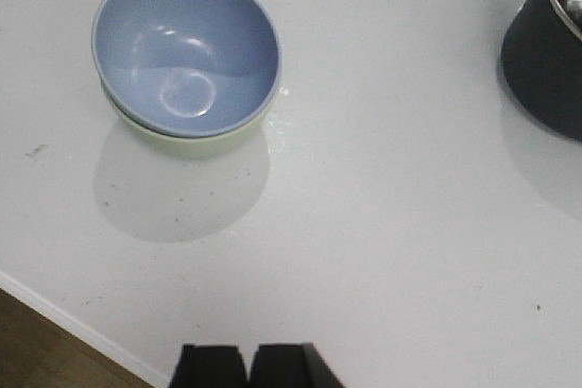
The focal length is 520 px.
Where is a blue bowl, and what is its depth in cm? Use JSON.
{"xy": [189, 68], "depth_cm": 43.0}
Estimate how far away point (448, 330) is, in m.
0.378
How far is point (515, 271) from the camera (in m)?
0.399
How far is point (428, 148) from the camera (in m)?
0.439
